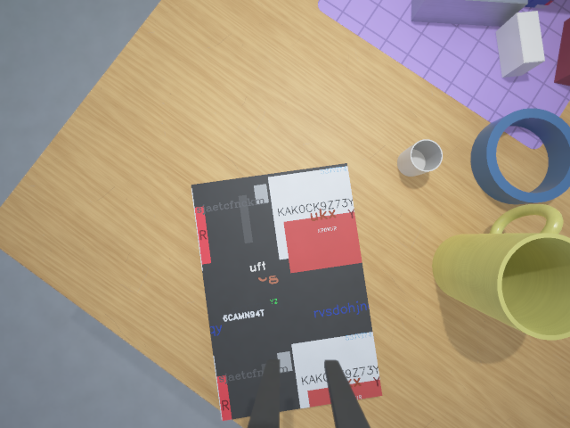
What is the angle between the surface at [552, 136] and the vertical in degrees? 0
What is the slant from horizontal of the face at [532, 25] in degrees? 0
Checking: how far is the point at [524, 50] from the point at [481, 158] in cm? 11.3
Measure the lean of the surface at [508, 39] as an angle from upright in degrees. 0
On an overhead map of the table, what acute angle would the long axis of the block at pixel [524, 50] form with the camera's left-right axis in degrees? 84
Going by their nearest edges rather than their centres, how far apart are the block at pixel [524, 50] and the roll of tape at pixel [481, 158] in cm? 4.4
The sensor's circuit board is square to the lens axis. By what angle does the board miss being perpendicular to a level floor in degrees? 88
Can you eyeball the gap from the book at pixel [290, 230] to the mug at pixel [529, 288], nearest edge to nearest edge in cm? 7.6
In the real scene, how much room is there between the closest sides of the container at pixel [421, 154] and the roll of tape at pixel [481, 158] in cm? 5.0
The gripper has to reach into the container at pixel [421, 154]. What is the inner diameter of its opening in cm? 2.9
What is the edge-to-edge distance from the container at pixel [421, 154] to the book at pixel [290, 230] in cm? 5.6
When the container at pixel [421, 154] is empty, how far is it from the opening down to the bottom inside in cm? 2.9
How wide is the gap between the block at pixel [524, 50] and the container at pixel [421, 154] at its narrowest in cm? 12.4
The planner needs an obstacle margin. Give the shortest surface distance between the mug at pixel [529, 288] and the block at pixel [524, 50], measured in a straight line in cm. 14.5
